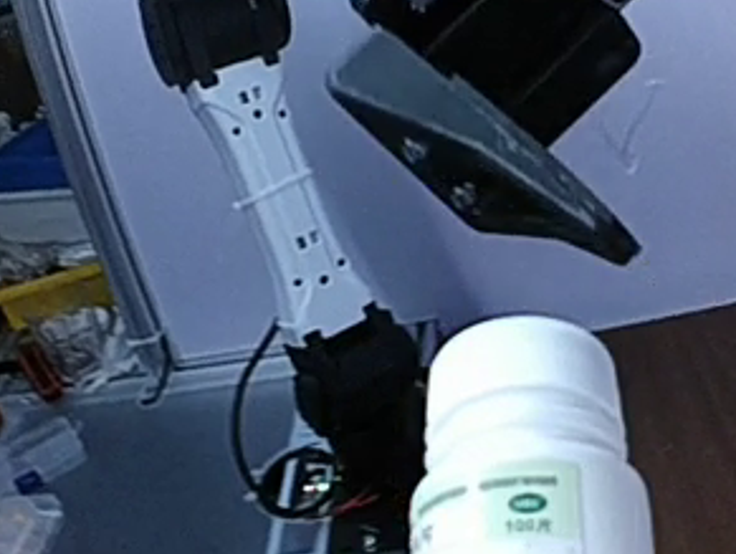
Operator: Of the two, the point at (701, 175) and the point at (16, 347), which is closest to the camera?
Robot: The point at (701, 175).
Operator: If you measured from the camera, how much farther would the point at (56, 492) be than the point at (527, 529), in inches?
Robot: 26.4 inches.
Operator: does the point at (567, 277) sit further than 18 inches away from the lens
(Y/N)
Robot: Y.
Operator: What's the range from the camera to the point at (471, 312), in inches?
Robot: 33.7 inches.
